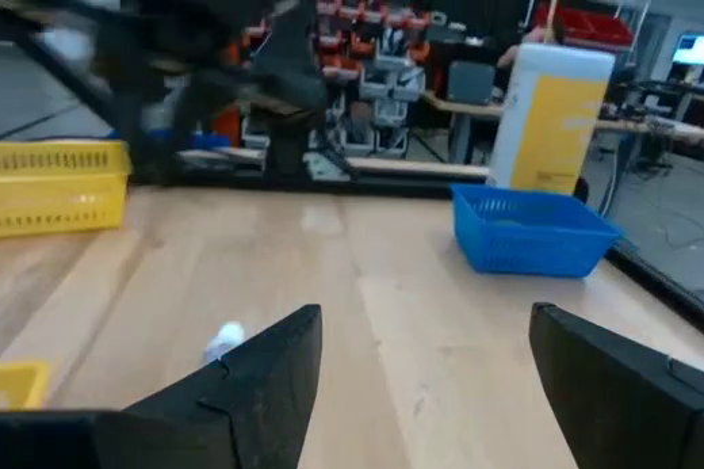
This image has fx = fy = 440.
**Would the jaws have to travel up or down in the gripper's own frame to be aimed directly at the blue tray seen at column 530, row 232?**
Down.

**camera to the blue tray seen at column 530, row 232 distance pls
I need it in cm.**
41.4 centimetres.

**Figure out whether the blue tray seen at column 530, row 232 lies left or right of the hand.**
Right.

